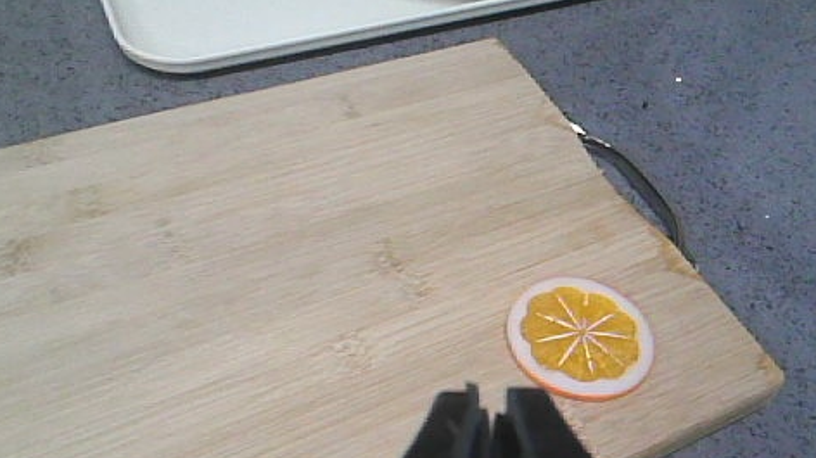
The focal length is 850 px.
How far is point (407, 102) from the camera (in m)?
0.414
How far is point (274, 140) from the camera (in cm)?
38.6
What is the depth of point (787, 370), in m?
0.354
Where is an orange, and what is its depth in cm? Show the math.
Location: (580, 337)
Edges: (509, 338), (652, 338)
Apparent size = 652 - 509 = 143 px
True size: about 5.7 cm
Depth = focal length * true size / apparent size = 850 * 5.7 / 143 = 33.9 cm
